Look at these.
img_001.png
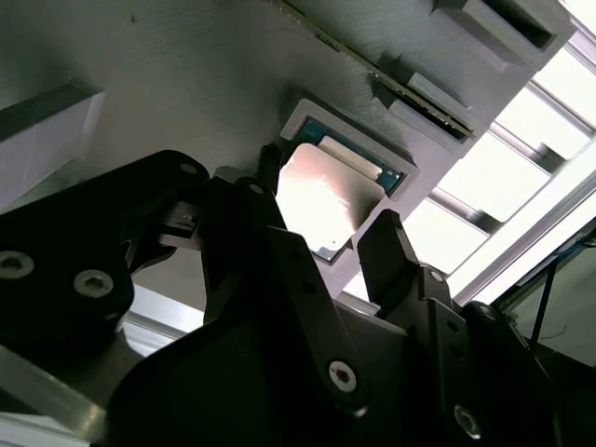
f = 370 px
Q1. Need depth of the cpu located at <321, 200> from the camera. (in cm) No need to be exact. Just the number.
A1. 16

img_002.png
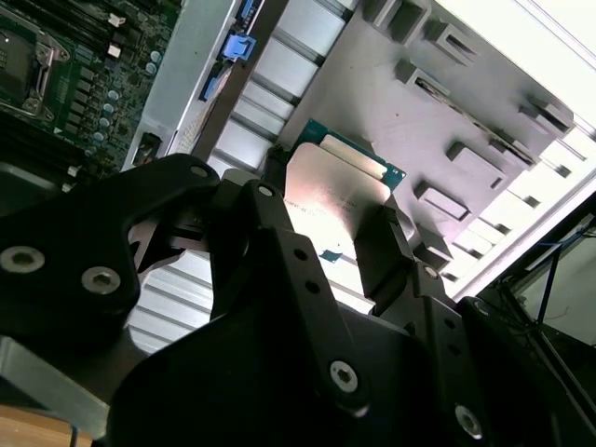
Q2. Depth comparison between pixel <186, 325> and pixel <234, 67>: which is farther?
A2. pixel <186, 325>

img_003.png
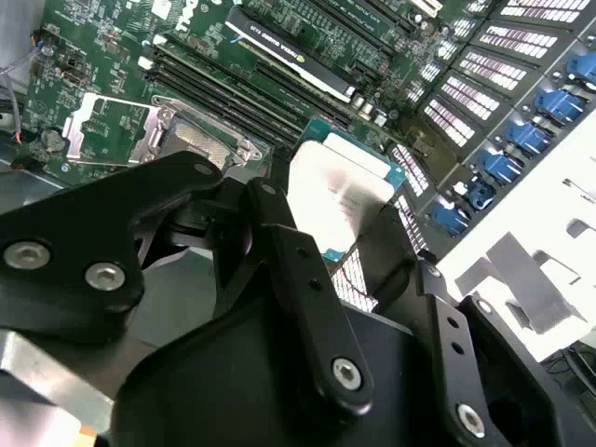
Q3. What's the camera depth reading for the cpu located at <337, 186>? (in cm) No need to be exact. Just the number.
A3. 14

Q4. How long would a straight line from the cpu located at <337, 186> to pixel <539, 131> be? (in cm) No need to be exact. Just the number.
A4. 12

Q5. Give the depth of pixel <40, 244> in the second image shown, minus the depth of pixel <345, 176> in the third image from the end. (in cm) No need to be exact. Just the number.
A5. -8

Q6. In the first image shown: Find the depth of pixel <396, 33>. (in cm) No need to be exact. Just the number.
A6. 13

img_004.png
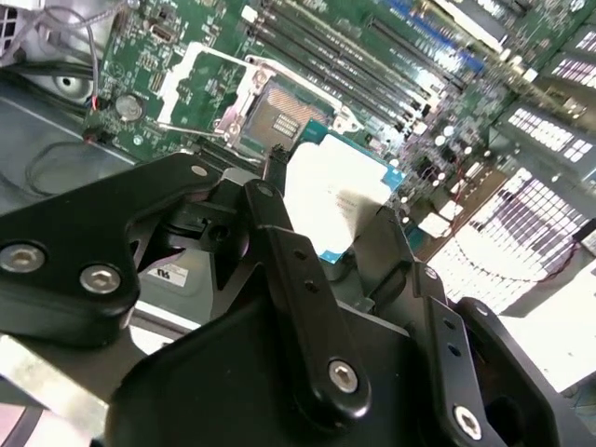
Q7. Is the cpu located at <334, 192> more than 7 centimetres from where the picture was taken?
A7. yep

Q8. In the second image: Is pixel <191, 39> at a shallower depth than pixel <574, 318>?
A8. yep

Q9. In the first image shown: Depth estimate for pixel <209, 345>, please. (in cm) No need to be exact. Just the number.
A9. 7

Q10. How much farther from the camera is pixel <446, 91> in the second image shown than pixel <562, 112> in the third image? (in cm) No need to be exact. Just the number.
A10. 11

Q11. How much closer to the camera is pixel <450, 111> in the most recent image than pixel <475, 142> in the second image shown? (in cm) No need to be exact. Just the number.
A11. 4

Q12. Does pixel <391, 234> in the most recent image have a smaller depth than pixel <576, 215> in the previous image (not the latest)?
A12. yep

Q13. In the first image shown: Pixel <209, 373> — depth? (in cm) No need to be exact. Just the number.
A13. 6

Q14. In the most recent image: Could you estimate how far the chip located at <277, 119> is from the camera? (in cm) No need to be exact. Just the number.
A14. 29

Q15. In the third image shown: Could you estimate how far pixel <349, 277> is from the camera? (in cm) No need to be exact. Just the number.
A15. 32

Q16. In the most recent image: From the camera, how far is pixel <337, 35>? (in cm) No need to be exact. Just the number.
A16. 26

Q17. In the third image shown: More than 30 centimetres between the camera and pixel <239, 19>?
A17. nope

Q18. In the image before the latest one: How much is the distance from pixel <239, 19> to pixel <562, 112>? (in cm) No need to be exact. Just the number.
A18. 18

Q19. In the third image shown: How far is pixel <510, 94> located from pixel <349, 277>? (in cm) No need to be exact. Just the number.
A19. 18

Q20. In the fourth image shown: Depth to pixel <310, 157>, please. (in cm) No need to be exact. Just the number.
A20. 14

